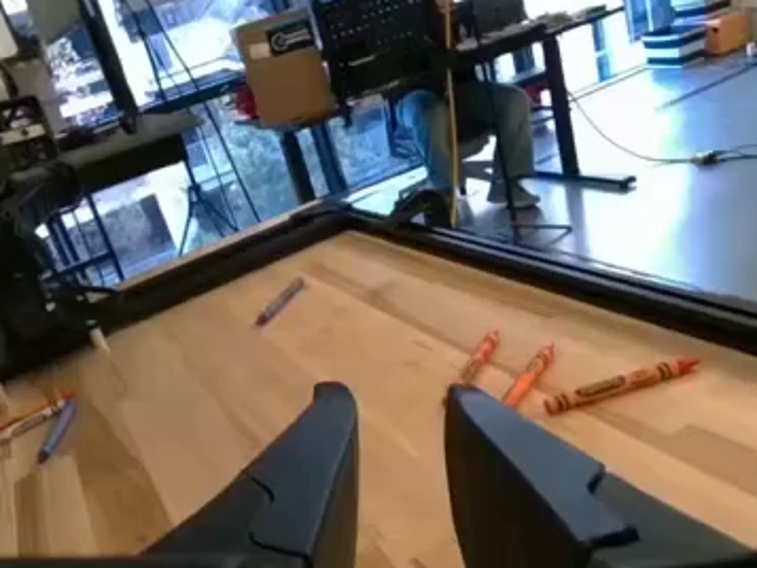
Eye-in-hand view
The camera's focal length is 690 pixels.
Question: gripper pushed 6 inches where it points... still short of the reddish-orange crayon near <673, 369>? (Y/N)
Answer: Y.

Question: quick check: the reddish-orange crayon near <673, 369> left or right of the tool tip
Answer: Right.

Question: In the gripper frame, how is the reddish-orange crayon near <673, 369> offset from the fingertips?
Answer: 7.0 inches right, 4.8 inches down, 10.1 inches forward.

